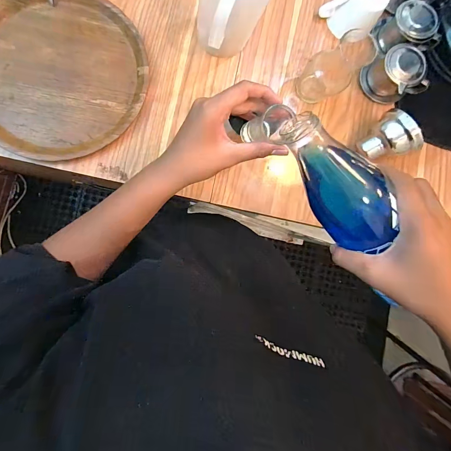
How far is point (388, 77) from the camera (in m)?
0.47
